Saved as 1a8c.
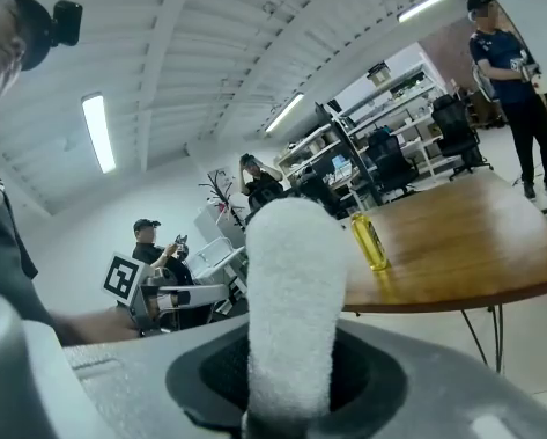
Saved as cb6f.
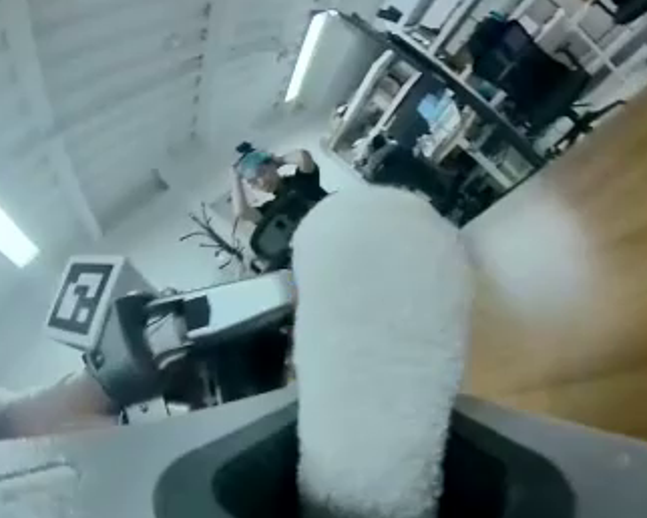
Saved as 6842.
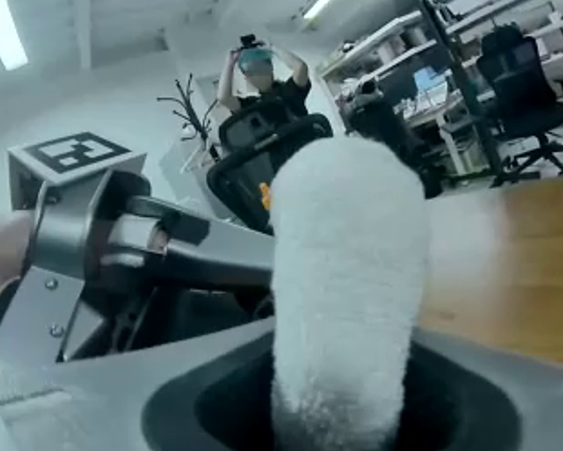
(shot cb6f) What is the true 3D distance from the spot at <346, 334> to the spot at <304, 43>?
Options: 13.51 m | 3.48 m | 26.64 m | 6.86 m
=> 3.48 m
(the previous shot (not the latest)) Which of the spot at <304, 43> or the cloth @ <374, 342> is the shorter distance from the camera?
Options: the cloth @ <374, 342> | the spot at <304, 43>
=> the cloth @ <374, 342>
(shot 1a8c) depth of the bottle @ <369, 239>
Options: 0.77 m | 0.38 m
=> 0.38 m
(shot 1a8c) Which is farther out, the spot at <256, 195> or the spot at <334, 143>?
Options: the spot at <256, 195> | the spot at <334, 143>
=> the spot at <334, 143>
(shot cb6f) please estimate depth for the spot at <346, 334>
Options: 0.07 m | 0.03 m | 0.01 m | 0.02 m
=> 0.07 m
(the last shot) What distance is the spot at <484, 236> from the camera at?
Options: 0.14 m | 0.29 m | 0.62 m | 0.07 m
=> 0.29 m
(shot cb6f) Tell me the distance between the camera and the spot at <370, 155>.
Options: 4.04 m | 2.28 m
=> 2.28 m
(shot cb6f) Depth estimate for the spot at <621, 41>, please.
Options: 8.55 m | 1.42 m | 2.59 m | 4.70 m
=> 1.42 m
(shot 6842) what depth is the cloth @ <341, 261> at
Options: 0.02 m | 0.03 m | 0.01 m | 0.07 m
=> 0.07 m
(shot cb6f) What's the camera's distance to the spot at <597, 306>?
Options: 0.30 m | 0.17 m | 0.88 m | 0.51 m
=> 0.17 m
